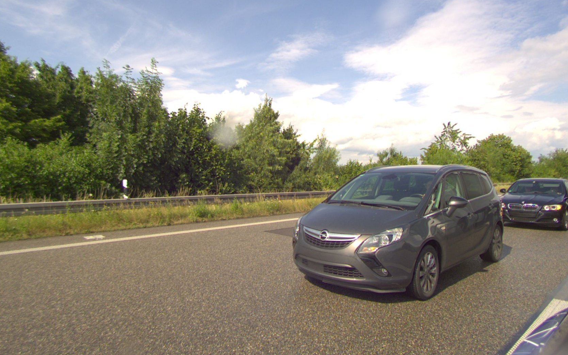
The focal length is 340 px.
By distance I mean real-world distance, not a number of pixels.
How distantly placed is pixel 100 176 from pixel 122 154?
1090 millimetres

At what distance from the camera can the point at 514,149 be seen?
53411 mm

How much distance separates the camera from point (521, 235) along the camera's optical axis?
8655 millimetres

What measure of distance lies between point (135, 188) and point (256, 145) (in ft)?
28.3

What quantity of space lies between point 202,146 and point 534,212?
12004 millimetres

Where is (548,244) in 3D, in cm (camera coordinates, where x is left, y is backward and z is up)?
(-555, -755, -136)

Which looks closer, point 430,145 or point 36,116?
point 36,116

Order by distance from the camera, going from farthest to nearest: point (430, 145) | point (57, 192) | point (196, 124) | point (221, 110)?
point (430, 145) > point (221, 110) > point (196, 124) > point (57, 192)

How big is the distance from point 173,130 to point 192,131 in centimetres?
84

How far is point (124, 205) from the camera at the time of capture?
9.72 metres

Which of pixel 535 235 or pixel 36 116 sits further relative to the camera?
pixel 36 116

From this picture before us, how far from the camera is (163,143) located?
43.0 feet

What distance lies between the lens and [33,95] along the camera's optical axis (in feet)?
50.9

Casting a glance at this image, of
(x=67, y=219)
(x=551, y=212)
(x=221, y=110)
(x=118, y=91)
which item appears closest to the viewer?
(x=67, y=219)

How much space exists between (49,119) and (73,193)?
225 inches

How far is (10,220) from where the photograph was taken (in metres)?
8.08

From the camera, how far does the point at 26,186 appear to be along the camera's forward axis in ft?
32.6

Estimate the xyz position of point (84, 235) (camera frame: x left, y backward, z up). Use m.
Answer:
(4.79, -7.85, -1.34)

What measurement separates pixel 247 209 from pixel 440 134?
43.7 metres

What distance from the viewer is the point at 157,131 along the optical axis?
41.8 ft

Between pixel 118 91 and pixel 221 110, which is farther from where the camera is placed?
pixel 221 110

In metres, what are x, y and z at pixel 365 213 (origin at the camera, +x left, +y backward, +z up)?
(-0.99, -4.26, -0.43)

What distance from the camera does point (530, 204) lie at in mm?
10069
